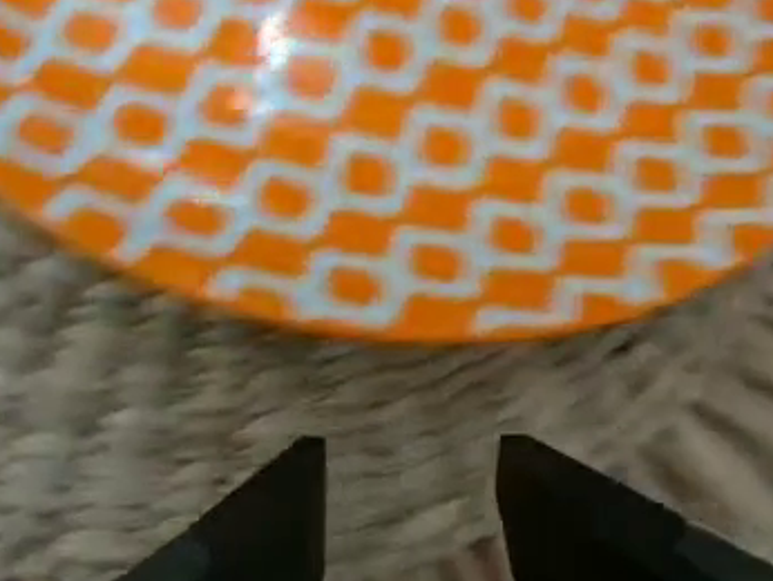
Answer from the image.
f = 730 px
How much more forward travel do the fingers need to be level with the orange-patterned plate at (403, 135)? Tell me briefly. Around 46 millimeters to go.
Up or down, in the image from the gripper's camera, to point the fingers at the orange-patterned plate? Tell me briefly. Up, in the camera frame.
